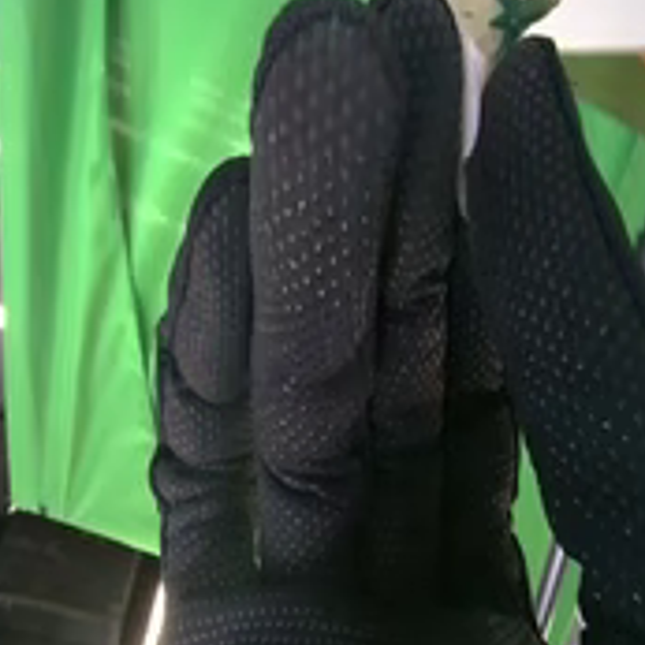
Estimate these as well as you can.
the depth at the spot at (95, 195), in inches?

Approx. 44.3 inches.

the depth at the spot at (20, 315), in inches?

Approx. 47.1 inches.

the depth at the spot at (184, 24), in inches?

Approx. 41.7 inches.

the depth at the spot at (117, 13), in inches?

Approx. 42.0 inches.

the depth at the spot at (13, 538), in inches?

Approx. 91.0 inches.

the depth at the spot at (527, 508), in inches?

Approx. 52.2 inches.

